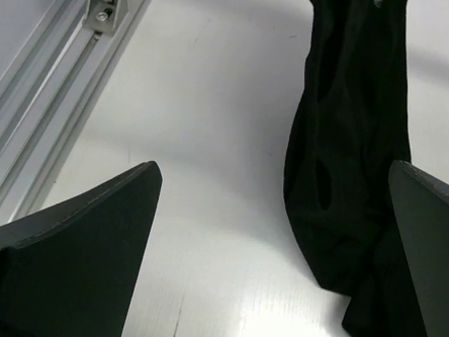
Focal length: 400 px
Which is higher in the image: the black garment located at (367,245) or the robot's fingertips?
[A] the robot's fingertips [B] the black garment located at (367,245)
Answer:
[A] the robot's fingertips
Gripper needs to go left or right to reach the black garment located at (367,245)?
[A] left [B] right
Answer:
[B] right
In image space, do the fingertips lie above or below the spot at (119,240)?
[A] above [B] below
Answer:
[A] above
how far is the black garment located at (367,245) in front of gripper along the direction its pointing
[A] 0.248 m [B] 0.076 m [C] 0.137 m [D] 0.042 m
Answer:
[B] 0.076 m
